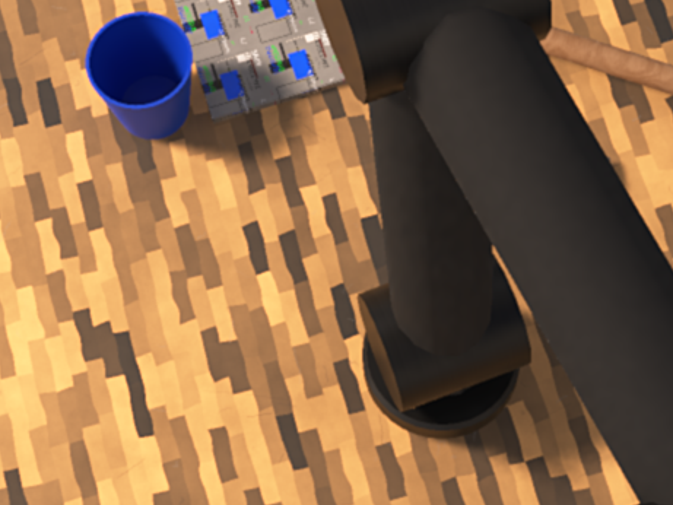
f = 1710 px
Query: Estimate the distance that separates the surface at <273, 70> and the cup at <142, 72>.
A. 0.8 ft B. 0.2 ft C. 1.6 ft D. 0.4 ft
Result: D.
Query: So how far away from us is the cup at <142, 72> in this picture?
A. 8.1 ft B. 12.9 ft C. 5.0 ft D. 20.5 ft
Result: C.
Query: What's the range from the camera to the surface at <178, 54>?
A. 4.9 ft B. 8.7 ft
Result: A.
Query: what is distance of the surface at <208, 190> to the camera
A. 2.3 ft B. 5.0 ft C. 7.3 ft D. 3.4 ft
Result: B.
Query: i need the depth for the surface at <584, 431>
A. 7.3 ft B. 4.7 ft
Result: B.
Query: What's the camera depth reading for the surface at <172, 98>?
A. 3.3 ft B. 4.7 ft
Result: B.
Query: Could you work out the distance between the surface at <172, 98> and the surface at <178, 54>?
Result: 0.2 ft
